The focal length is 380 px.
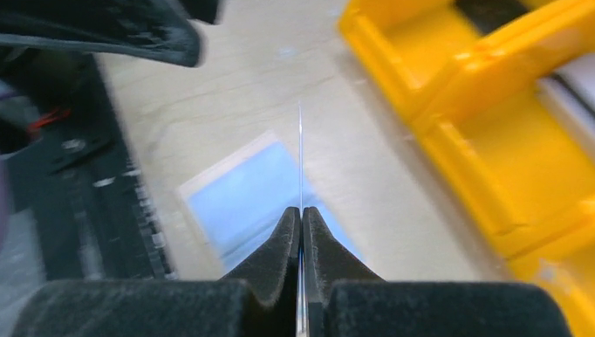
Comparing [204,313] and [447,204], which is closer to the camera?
[204,313]

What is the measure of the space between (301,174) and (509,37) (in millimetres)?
185

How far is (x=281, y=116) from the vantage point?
13.97 inches

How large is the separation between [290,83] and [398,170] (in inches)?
5.25

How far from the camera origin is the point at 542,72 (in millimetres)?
297

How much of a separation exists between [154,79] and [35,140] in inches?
5.34

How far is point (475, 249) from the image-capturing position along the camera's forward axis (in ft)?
0.922

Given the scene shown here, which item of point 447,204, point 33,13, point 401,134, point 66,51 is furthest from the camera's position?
point 66,51

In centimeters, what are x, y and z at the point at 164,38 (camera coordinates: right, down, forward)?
(-4.7, -4.6, 13.5)

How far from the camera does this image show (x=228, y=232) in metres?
0.318

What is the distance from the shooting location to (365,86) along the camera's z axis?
35.0 centimetres

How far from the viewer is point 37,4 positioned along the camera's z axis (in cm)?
12.5

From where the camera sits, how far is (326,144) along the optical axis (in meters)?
0.336

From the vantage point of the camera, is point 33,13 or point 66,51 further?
point 66,51

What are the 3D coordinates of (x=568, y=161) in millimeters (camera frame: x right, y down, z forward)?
(211, -5, 288)

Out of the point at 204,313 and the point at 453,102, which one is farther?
the point at 453,102

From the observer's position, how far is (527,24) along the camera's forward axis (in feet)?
0.835

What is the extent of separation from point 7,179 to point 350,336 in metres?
0.459

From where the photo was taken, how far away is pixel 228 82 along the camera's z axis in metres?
0.380

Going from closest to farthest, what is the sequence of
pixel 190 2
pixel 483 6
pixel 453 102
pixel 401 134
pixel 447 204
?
pixel 190 2, pixel 453 102, pixel 447 204, pixel 401 134, pixel 483 6

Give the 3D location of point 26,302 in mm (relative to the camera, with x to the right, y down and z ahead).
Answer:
(-238, 118, 332)

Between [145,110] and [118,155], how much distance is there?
0.054 metres

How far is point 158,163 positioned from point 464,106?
0.273 meters
